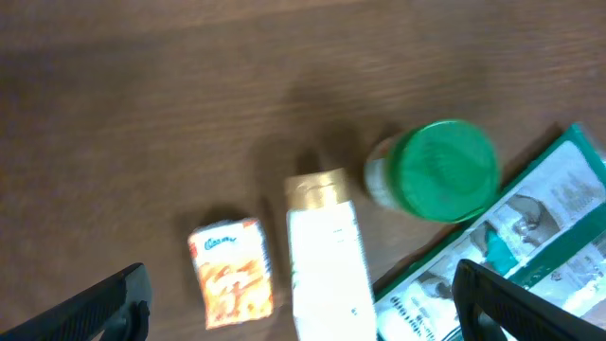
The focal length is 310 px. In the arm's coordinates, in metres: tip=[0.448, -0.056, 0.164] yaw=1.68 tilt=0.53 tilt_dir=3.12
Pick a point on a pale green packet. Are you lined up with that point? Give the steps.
Pale green packet: at (535, 240)
Spot straight below the gripper: (288, 226)
Error right in the image ≈ 0.218 m
Error up in the image ≈ -0.014 m
Image right, in the arm's axes = (cos(yaw), sin(yaw)) = (cos(1.68), sin(1.68)) = (-0.109, 0.994)
Image up, in the arm's axes = (-sin(yaw), cos(yaw)) = (-0.994, -0.109)
Move = error right * image right + error up * image up = 0.218 * (-0.109, 0.994) + (-0.014) * (-0.994, -0.109) = (-0.010, 0.218) m
New position = tip + move = (0.448, -0.056) + (-0.010, 0.218) = (0.438, 0.162) m
Length of the move = sqrt((-0.010)^2 + 0.218^2) = 0.218 m
Lined up (within 0.02 m)? 0.218 >= 0.02, so no
